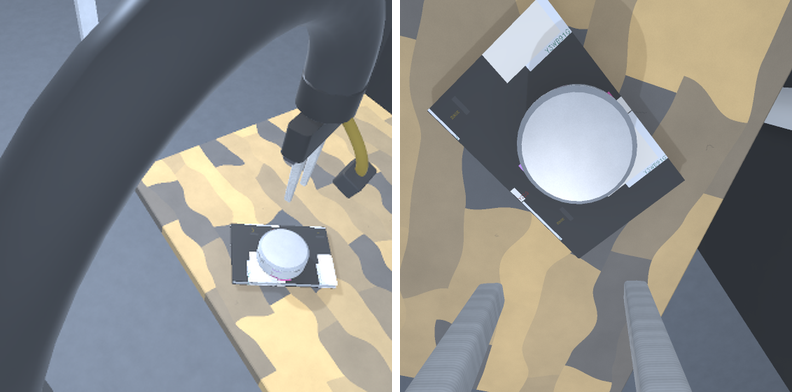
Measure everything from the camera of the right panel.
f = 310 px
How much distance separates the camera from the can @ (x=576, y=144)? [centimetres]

The depth is 21.1cm.

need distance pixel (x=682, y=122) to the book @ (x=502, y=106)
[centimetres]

roughly 14.5cm

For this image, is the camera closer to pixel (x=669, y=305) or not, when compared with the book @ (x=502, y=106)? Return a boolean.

False

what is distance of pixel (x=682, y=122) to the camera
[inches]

10.0in or so.

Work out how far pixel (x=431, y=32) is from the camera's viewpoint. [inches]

The depth is 8.8in.

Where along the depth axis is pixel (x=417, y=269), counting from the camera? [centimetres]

It's about 29.7cm away.

